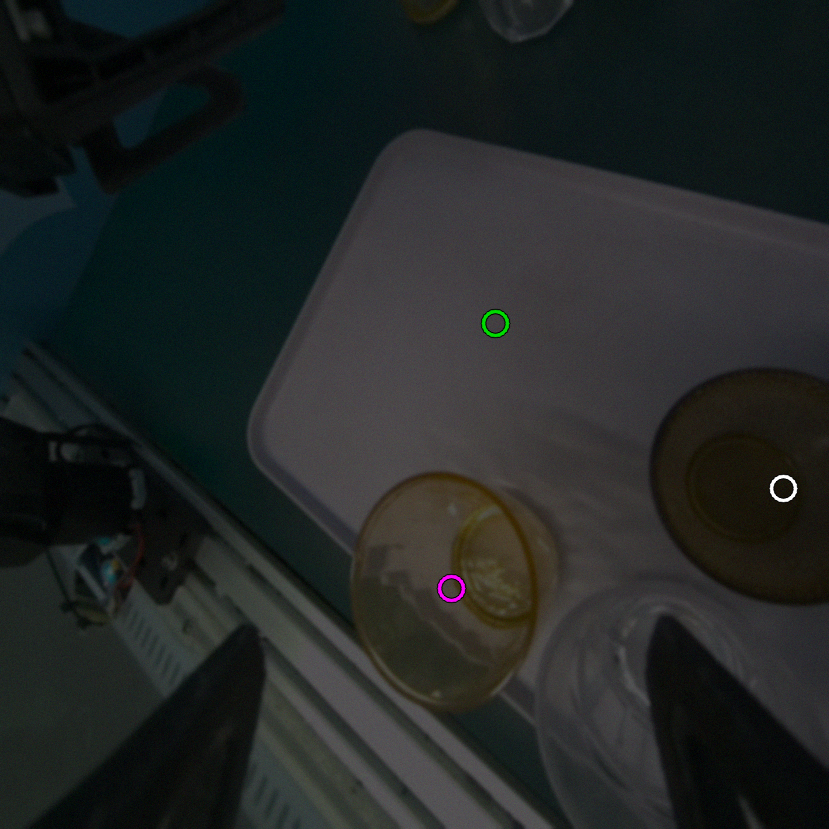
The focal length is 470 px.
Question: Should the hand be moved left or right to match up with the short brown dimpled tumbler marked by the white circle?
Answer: right

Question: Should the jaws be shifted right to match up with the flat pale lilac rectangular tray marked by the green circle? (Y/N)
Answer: Y

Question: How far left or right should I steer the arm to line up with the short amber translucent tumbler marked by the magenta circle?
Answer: right by 0.6 cm

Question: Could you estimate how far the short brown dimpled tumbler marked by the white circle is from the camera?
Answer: ~21.9 cm

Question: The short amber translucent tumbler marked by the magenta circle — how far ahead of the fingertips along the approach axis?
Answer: ~12.5 cm

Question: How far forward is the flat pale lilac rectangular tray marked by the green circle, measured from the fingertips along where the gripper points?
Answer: ~22.6 cm

